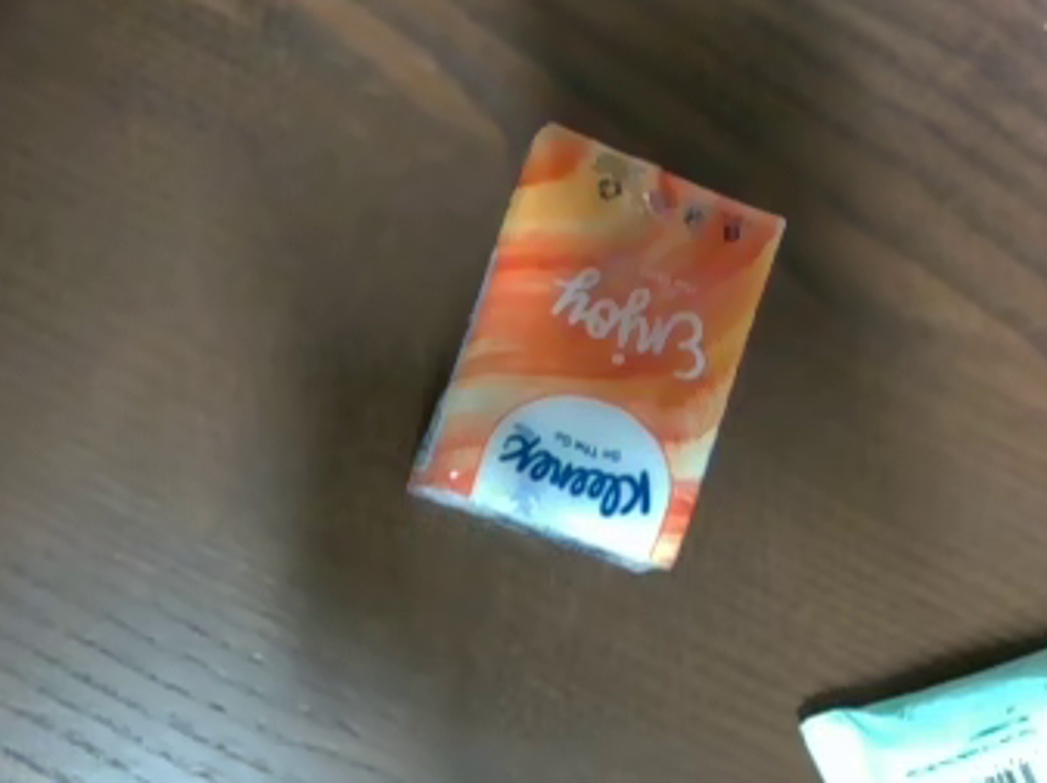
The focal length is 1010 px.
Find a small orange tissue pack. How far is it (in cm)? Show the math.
Pixel: (632, 262)
Edge pixels: (537, 534), (667, 171)
Apparent size = sqrt((667 - 537)^2 + (534 - 171)^2) = 386 px
Real size: about 7.5 cm
Distance from the camera = focal length * real size / apparent size = 1010 * 7.5 / 386 = 19.6 cm
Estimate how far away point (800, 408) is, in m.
0.226
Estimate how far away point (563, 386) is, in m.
0.190
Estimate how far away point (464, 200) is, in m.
0.218
